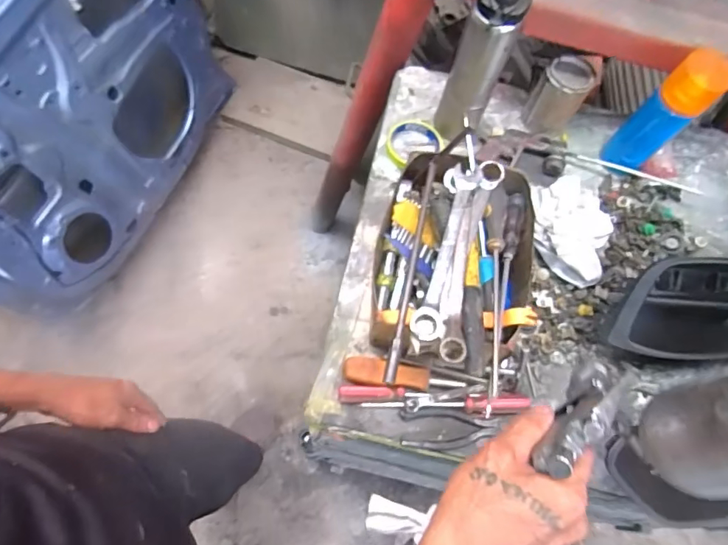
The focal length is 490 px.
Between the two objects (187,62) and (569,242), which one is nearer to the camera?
(569,242)

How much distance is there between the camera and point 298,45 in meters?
1.591

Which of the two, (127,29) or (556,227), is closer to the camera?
(556,227)

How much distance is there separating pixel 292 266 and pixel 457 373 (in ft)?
3.070

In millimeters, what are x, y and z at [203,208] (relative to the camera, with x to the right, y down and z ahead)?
(-506, -200, 1528)

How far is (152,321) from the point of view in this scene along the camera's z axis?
1.380 m

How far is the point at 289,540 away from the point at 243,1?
1541 mm

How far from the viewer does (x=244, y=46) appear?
1.649 metres

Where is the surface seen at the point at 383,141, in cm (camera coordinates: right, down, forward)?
(3.1, -20.6, 76.0)

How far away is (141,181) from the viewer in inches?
53.02

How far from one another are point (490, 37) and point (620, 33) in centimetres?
18.5

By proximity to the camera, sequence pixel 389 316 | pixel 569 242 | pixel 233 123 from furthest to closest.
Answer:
1. pixel 233 123
2. pixel 569 242
3. pixel 389 316

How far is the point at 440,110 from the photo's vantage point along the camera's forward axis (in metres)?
0.747

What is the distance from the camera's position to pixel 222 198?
61.24 inches

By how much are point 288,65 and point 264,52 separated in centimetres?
8.9

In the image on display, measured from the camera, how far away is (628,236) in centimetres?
71.4

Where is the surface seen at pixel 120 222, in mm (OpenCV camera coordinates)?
(-657, -136, 1312)

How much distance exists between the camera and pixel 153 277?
143.5 centimetres

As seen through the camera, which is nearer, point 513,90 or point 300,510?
point 513,90

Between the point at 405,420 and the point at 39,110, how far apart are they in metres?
1.045

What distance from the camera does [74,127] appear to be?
1131 millimetres

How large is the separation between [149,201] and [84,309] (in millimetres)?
357

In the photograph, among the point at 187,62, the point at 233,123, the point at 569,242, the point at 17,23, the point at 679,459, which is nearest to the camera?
the point at 679,459
